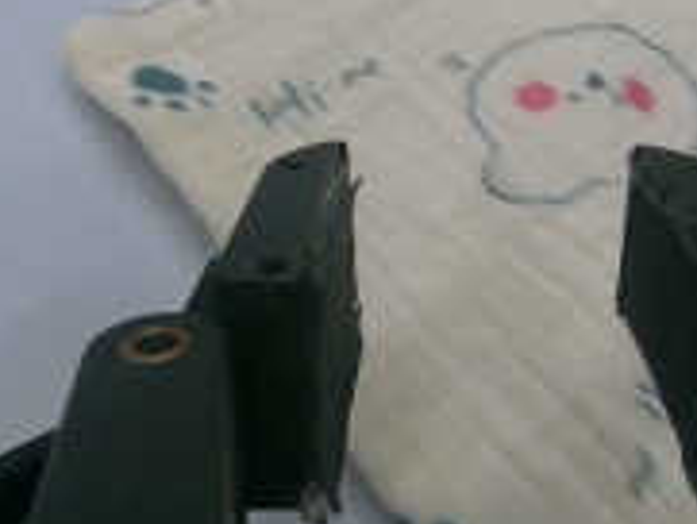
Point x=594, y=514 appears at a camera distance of 12.9 cm.
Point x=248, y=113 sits 16.8 cm from the camera.
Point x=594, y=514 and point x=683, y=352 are 5.3 cm apart.
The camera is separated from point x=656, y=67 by 17.7 cm.
